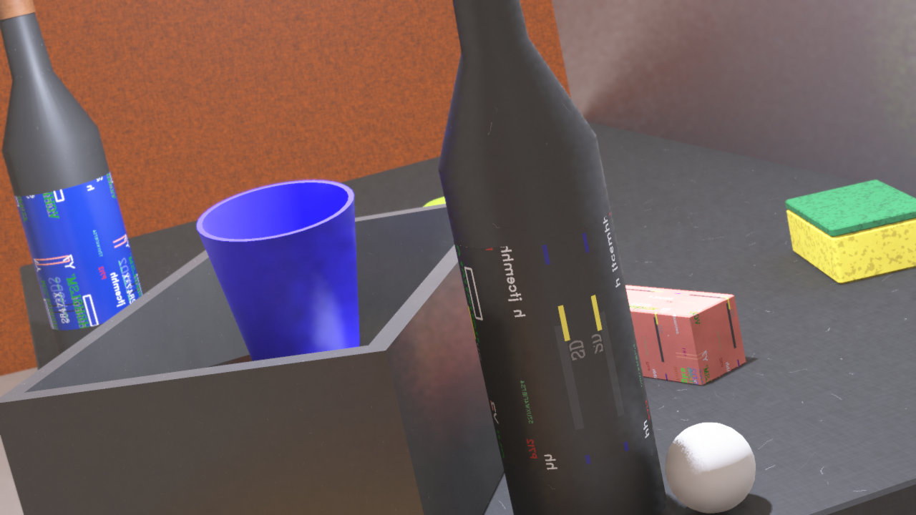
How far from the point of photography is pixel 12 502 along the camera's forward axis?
298.7 centimetres

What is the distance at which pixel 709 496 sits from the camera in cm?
73.8

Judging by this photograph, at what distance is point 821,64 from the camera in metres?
1.350

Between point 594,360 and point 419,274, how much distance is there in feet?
0.921

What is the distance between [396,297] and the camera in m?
1.007

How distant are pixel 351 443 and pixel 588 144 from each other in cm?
17.4

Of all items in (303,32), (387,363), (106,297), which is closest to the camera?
(387,363)

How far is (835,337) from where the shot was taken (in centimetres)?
96.6

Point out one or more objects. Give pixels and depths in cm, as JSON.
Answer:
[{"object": "ball", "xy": [710, 468], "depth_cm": 73.5}, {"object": "sponge", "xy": [855, 230], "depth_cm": 105.9}]

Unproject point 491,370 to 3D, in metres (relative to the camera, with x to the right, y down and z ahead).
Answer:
(0.016, 0.053, 0.752)

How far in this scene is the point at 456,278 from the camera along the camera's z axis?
828 millimetres

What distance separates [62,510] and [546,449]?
9.24 inches

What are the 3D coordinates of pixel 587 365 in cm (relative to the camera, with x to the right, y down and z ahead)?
(6.0, 5.0, 73.4)

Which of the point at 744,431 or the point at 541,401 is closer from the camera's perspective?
the point at 541,401

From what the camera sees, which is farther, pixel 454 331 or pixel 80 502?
pixel 454 331

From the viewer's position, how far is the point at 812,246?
43.80 inches

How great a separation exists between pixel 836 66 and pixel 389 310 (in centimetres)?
51.7

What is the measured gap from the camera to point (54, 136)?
47.71 inches
